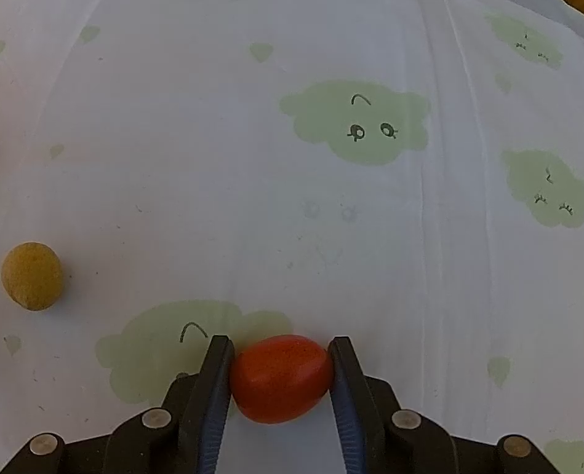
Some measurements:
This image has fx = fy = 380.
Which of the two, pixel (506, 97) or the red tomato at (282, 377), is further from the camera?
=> Pixel (506, 97)
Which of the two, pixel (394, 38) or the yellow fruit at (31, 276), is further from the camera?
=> Pixel (394, 38)
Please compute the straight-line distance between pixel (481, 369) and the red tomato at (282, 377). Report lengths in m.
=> 0.083 metres
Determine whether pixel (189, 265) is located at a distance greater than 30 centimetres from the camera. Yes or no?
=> No
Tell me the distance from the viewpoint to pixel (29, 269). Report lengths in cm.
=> 10.3 centimetres
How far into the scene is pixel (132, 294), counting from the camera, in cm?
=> 12.1 centimetres
